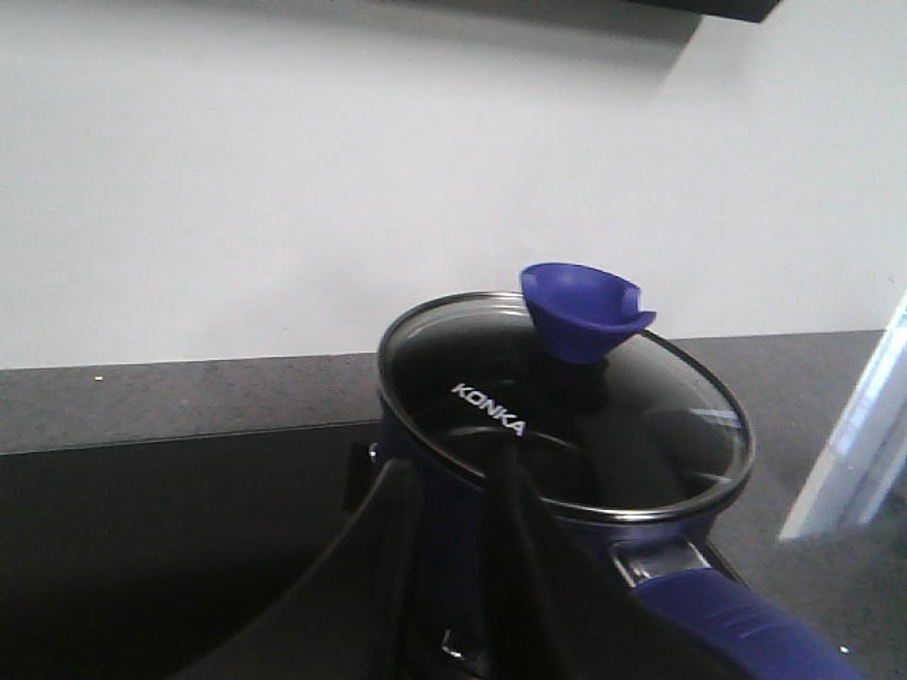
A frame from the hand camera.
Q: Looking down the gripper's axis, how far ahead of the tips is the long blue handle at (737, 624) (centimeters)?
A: 6.8
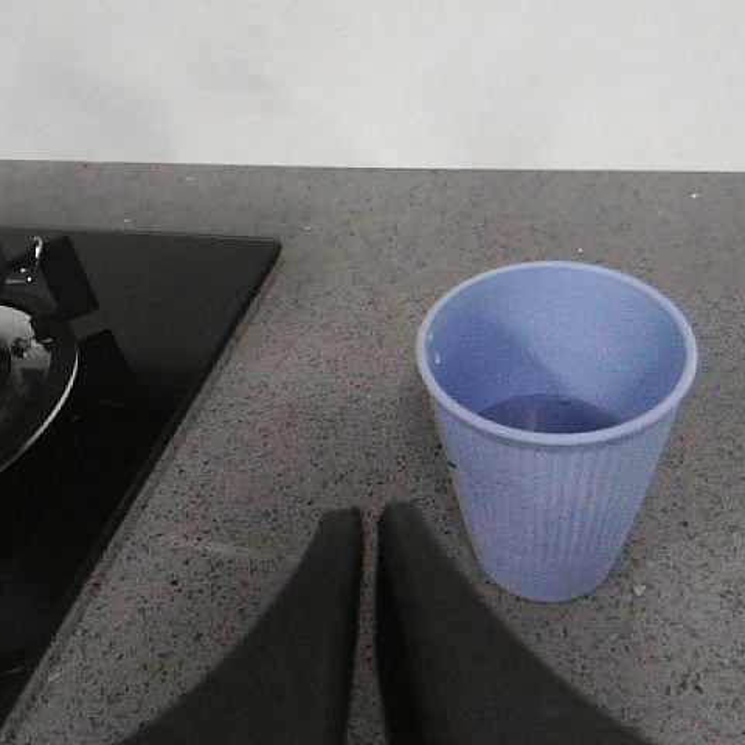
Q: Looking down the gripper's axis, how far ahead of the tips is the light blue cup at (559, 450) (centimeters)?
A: 8.1
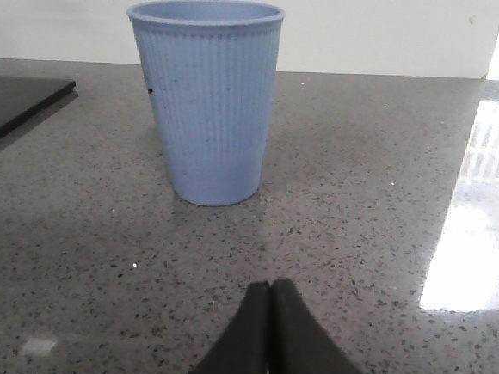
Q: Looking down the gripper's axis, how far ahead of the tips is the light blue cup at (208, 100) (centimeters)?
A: 11.7
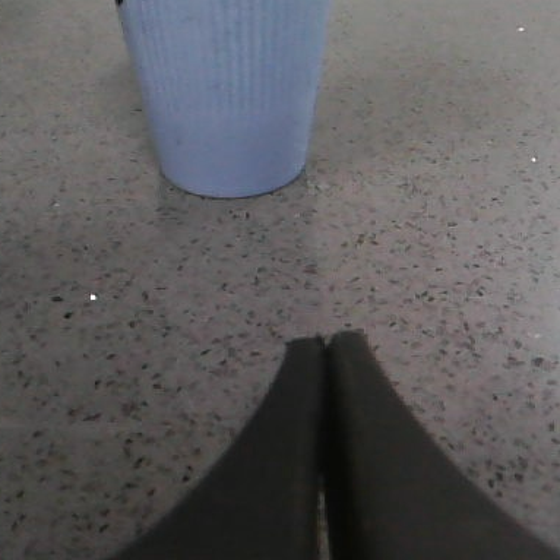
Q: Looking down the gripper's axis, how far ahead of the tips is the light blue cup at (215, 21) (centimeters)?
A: 11.7
